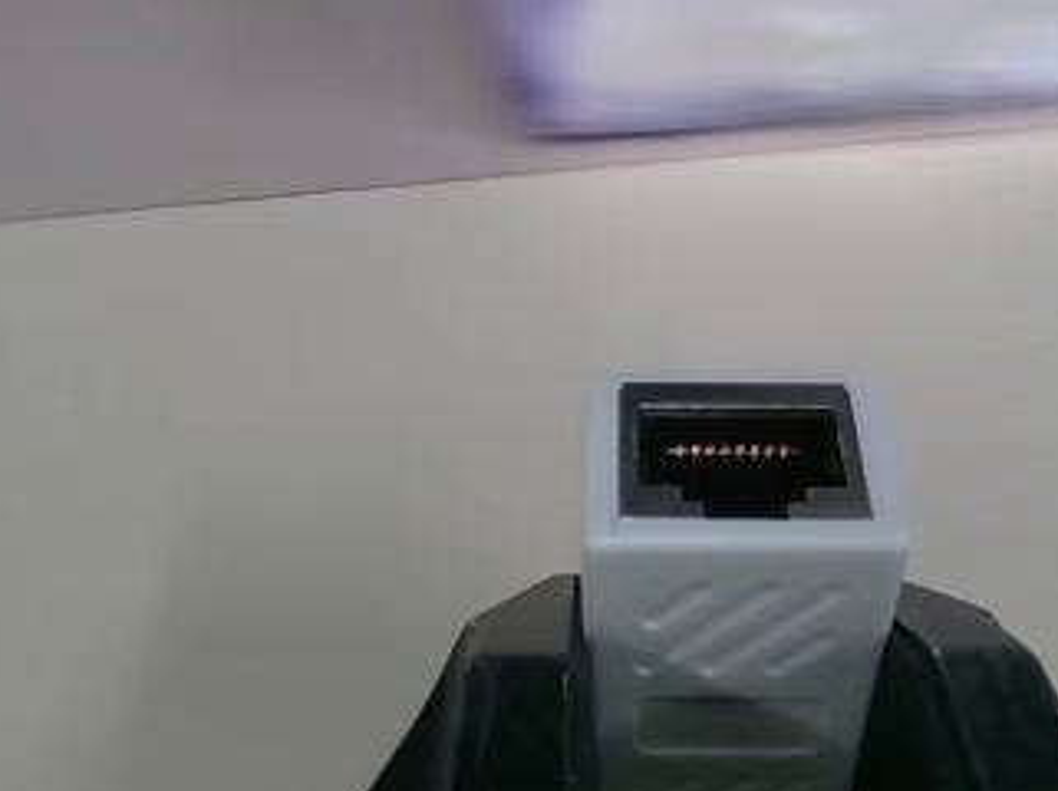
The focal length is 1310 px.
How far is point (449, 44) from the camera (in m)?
0.184
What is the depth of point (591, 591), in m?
0.081
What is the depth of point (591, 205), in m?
0.159
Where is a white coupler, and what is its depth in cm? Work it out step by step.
Position in the image: (736, 617)
Endpoints: (585, 622), (891, 622)
Size in pixels = 891 - 585 = 306 px
Physical size ≈ 1.9 cm
Depth = focal length · physical size / size in pixels = 1310 · 1.9 / 306 = 8.1 cm
